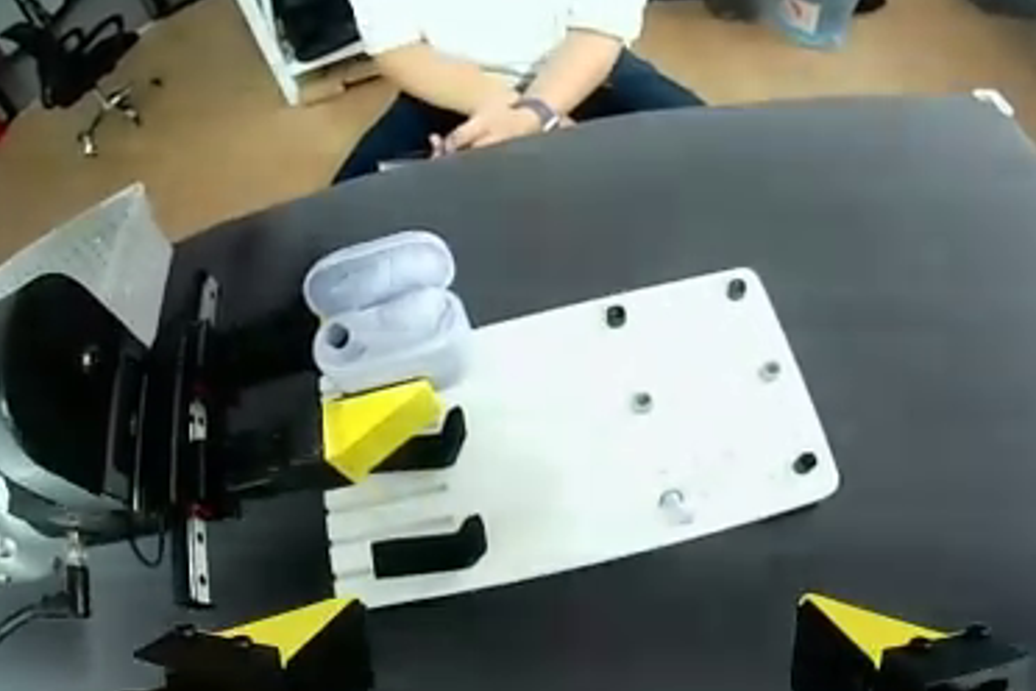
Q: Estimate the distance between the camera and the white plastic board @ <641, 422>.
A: 13 inches.
